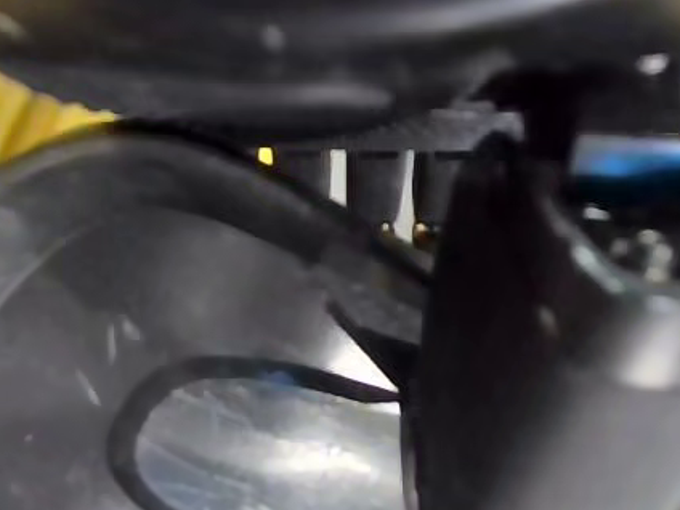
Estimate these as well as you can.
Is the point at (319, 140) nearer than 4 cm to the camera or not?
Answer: no
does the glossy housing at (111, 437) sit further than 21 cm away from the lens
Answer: no
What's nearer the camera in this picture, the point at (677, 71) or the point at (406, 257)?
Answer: point at (677, 71)
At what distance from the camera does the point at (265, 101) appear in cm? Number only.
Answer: 5.6
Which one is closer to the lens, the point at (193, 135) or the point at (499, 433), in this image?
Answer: point at (499, 433)
